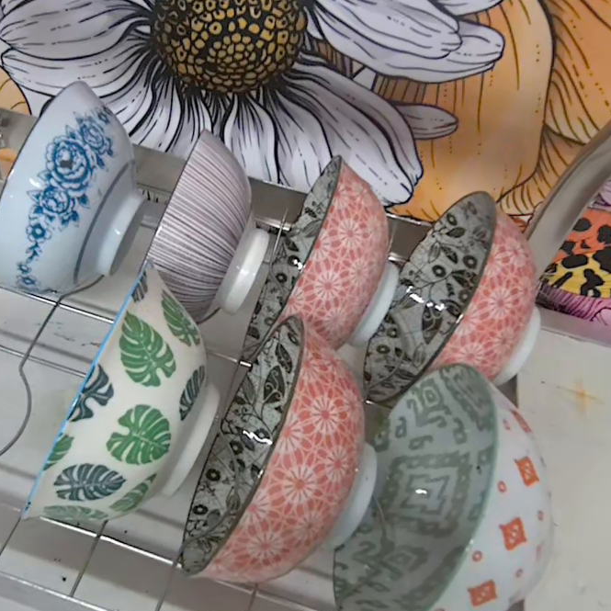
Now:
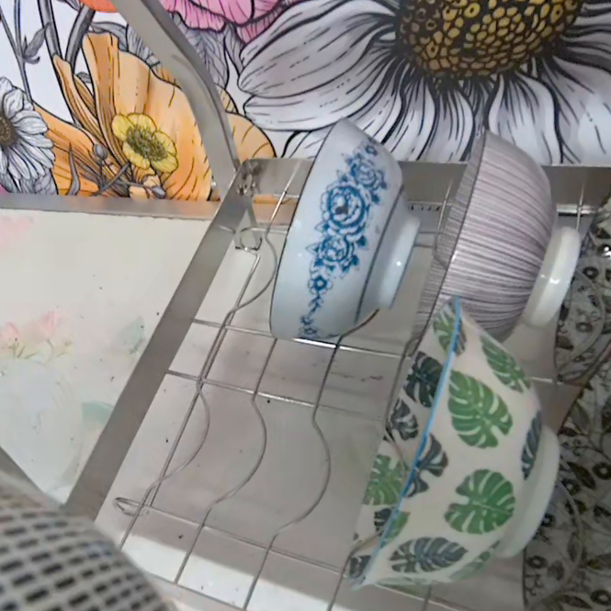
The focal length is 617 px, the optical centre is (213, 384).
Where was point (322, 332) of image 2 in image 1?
[40, 283]
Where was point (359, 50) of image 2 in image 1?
[117, 34]
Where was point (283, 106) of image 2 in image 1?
[42, 67]
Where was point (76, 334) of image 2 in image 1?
out of view
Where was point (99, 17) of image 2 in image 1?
out of view
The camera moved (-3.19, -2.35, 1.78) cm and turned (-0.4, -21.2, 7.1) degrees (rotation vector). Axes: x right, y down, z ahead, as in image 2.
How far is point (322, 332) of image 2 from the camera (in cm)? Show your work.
Match in image 1: (40, 283)
Lens distortion: small
Without the rotation = (40, 283) rotated by (0.4, 21.2, -7.1) degrees = (261, 290)
Shift in x = 261 - 322 = -61 px
Pixels from centre = 261 - 213 = 48 px
Depth = (focal length * move right - pixels from centre * move ahead) / shift = (617 * (-3.19) - 48 * 1.78) / (-61) = (-1968.23 - 85.44) / (-61) = -2053.67 / (-61) = 33.7 cm
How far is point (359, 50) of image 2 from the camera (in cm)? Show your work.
Match in image 1: (117, 34)
Lens distortion: small, but non-square pixels can throw off triangulation
Estimated depth ~ 41.1 cm
